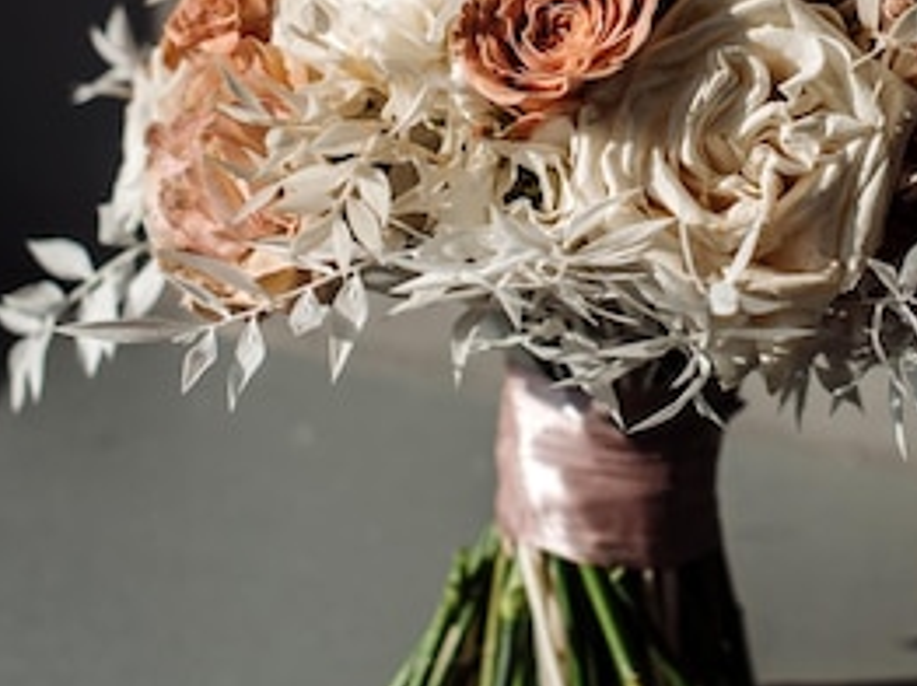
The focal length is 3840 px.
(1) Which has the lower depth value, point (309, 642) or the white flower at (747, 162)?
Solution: The white flower at (747, 162).
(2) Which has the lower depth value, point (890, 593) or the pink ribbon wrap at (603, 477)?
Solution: The pink ribbon wrap at (603, 477).
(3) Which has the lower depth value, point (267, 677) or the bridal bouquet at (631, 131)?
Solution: The bridal bouquet at (631, 131).
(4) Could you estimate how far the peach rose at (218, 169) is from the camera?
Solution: 97.2 centimetres.
